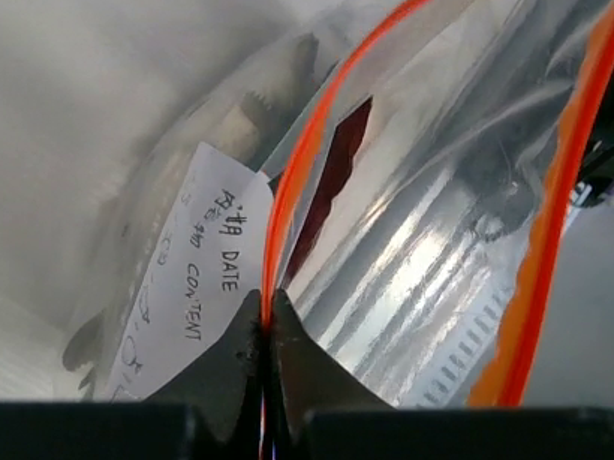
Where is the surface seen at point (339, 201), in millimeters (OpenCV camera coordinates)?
(19, -19, 375)

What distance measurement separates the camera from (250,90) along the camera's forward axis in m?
0.33

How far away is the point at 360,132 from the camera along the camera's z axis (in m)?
0.37

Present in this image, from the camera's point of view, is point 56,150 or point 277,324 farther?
point 56,150

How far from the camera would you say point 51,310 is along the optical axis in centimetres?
30.1

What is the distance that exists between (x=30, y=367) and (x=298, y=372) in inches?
10.21

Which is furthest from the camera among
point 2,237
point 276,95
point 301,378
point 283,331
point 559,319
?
point 559,319

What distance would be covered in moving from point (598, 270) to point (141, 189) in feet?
1.25

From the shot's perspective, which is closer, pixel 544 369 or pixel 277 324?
pixel 277 324

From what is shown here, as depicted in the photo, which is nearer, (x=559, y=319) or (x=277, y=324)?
(x=277, y=324)

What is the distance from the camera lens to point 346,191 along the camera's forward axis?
0.38 meters

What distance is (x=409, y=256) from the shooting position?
1.333 ft

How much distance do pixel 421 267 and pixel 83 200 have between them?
9.07 inches

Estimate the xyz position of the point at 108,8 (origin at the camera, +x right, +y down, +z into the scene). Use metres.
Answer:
(-0.102, -0.114, 0.290)

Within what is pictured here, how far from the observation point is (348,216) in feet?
1.25

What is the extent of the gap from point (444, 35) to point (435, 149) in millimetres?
74

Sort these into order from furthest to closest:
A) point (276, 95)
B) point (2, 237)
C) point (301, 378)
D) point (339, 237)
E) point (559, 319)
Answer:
1. point (559, 319)
2. point (339, 237)
3. point (276, 95)
4. point (2, 237)
5. point (301, 378)

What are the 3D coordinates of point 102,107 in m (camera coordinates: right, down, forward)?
(-0.107, -0.065, 0.297)

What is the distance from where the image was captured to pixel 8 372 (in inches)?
11.66

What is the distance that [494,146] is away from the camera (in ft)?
1.37

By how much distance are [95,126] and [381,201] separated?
186mm

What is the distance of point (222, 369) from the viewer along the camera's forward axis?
0.307 ft

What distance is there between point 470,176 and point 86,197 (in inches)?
10.16
